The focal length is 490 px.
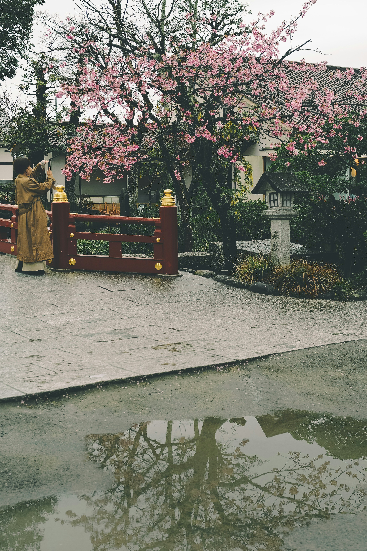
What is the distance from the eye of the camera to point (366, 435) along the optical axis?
10.4ft

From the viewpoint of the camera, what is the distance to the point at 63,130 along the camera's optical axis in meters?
18.3

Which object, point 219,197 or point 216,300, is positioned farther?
point 219,197

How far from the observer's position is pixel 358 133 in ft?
31.0

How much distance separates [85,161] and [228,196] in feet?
12.3

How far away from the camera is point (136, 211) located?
1777cm

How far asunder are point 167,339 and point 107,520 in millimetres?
3031

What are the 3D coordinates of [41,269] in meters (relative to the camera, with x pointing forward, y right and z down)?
(8.93, -2.59, -0.11)

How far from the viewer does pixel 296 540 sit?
2.15m

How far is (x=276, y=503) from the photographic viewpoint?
95.9 inches

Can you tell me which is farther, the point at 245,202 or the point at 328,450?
the point at 245,202

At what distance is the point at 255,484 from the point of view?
2.62 metres

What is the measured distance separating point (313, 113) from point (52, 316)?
20.5 feet

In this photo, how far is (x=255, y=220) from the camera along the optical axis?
15.2m

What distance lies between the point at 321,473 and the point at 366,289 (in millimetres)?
6751

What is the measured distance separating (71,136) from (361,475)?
1833 cm

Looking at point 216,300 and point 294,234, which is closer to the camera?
point 216,300

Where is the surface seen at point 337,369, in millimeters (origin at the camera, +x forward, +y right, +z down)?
(4465, 1406, 861)

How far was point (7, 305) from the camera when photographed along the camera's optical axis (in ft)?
22.4

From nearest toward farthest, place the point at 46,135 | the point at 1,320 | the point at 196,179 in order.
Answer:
the point at 1,320, the point at 196,179, the point at 46,135

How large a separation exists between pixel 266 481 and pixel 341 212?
7.80 m

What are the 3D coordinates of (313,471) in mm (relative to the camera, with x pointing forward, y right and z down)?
(2752, 734, 1105)

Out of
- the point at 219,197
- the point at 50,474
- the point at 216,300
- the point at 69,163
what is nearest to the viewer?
the point at 50,474
